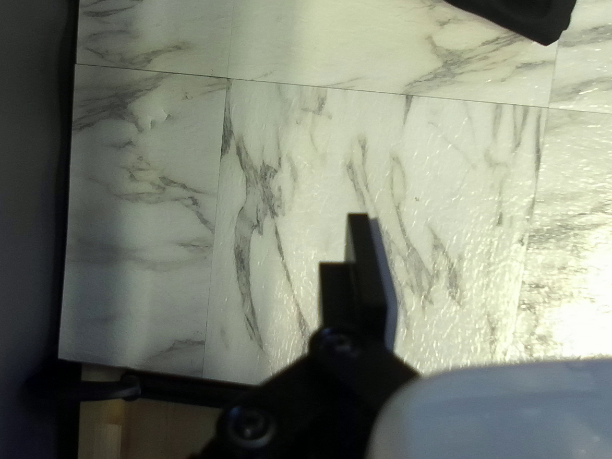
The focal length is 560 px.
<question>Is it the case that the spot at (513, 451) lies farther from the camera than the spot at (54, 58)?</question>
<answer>No</answer>
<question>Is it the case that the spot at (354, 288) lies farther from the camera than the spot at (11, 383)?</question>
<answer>No</answer>
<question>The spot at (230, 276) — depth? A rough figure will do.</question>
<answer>Roughly 577 mm</answer>
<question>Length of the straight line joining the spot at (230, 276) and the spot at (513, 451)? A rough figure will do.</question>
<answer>Roughly 522 mm</answer>
